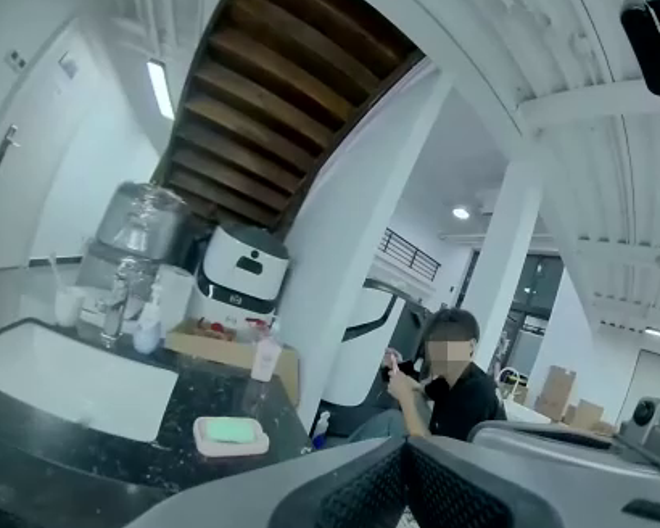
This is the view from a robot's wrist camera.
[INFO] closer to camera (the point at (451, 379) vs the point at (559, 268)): The point at (451, 379).
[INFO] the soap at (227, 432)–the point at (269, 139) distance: 2.18 m.
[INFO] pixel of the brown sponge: No brown sponge in view.
